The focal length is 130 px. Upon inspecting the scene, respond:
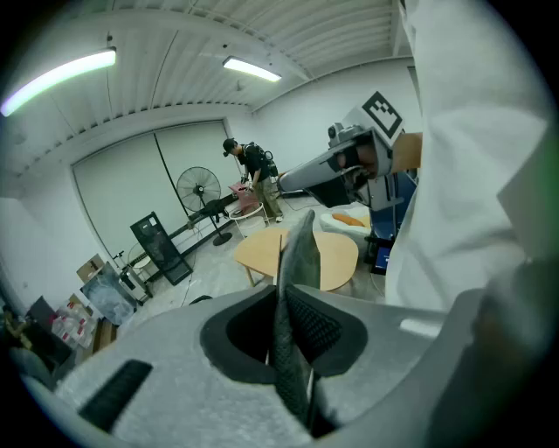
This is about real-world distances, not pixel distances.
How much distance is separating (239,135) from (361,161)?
4012 mm

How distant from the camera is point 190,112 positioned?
6.888 ft

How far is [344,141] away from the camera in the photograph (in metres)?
0.136

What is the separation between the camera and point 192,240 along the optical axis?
250.7 centimetres

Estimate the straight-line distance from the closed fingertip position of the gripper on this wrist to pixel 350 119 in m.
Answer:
0.222

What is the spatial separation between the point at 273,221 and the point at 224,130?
2.903 metres

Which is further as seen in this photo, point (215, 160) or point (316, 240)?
point (215, 160)

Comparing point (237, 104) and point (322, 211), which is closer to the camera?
point (322, 211)

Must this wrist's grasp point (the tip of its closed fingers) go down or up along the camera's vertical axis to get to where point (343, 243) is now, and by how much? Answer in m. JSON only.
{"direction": "down", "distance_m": 0.113}

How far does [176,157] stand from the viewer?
7.502 ft

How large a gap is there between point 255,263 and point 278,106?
158.69 inches

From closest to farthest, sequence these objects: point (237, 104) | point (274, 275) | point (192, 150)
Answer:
1. point (274, 275)
2. point (192, 150)
3. point (237, 104)

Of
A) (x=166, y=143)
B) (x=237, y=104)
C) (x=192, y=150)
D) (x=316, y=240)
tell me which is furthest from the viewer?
(x=237, y=104)

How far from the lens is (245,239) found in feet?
4.322

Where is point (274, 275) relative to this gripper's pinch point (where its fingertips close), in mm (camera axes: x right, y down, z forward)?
(-36, 297, 689)

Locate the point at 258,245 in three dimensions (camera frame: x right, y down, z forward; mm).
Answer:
(-190, 229, 1166)

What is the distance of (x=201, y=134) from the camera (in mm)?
2613

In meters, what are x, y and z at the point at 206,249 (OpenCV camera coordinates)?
(-1.436, 0.590, 2.382)

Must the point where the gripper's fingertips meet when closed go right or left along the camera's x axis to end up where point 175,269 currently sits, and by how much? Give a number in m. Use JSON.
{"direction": "left", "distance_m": 1.586}

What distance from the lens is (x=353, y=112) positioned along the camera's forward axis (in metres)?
0.137

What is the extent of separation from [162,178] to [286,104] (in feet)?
11.492

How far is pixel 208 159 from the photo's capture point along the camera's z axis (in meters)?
2.860

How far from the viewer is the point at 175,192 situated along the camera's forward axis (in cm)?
237.0

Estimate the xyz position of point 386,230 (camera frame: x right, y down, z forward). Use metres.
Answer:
(0.816, 0.080, 0.836)

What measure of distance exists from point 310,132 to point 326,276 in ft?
11.374

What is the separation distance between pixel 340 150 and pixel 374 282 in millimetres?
1274

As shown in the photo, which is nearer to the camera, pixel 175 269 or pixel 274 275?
pixel 274 275
